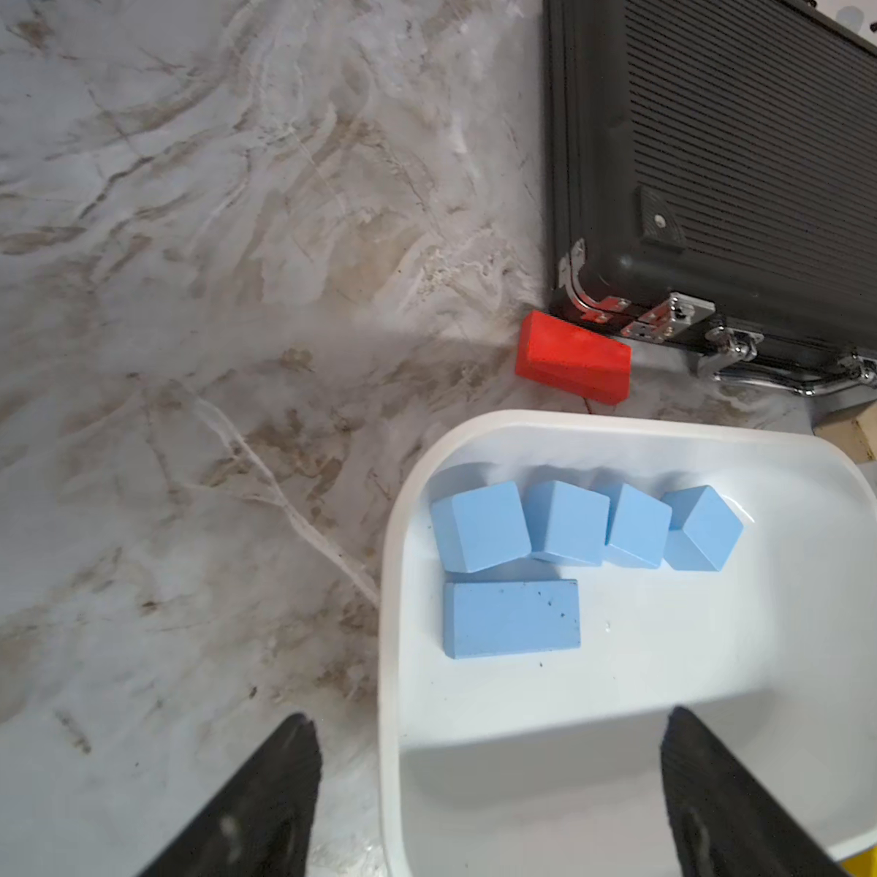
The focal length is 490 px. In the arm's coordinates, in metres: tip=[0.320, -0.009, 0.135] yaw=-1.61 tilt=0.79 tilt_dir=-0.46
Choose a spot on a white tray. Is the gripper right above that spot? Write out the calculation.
White tray: pixel (633, 729)
Spot straight below the gripper: (381, 651)
Offset right in the image ≈ 0.123 m
Offset up in the image ≈ -0.039 m
Image right, in the arm's axes = (cos(yaw), sin(yaw)) = (cos(-1.61), sin(-1.61)) = (-0.039, -0.999)
Image up, in the arm's axes = (-sin(yaw), cos(yaw)) = (0.999, -0.039)
Move = offset right * image right + offset up * image up = 0.123 * (-0.039, -0.999) + (-0.039) * (0.999, -0.039) = (-0.044, -0.121) m
Goal = tip + move = (0.320, -0.009) + (-0.044, -0.121) = (0.276, -0.130) m
Length of the move = sqrt((-0.044)^2 + (-0.121)^2) = 0.129 m
Lined up (within 0.02 m)? 0.129 >= 0.02, so no
